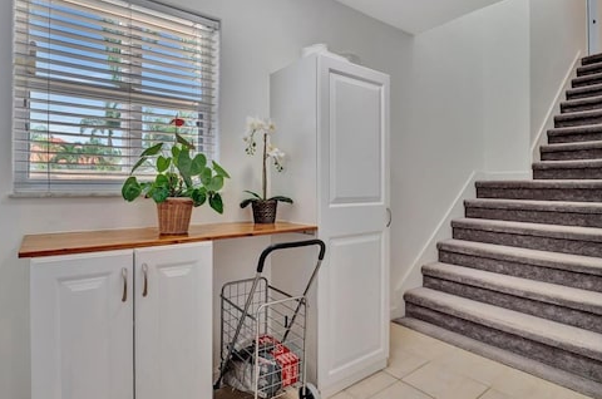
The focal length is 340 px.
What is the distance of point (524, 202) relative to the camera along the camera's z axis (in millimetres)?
3502

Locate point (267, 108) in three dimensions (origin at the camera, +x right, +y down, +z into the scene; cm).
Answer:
(-22, -59, 218)

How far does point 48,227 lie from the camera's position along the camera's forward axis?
1446 mm

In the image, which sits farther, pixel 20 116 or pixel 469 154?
pixel 469 154

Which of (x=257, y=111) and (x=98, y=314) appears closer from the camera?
(x=98, y=314)

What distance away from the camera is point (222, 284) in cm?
204

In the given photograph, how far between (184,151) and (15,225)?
80cm

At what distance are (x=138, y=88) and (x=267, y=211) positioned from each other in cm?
95

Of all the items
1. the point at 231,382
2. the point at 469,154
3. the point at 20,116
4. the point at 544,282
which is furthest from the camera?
the point at 469,154

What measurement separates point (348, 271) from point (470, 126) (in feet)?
8.48

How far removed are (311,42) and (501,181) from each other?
102 inches

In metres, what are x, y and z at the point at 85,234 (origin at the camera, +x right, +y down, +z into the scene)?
(-0.99, 0.16, 1.48)

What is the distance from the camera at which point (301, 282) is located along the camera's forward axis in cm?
198

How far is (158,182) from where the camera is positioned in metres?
1.46

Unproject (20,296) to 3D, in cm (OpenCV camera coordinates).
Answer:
(-123, 43, 140)

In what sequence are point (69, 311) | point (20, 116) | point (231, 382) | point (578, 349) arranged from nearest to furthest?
point (69, 311) → point (20, 116) → point (231, 382) → point (578, 349)

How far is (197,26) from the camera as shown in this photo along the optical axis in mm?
1896

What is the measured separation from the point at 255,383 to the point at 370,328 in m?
0.87

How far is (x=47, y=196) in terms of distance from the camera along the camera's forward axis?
143 centimetres

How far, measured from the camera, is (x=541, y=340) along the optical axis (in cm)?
245

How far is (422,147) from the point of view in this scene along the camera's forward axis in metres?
3.29

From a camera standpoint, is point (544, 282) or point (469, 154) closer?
point (544, 282)

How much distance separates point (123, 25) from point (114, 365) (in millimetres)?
1575
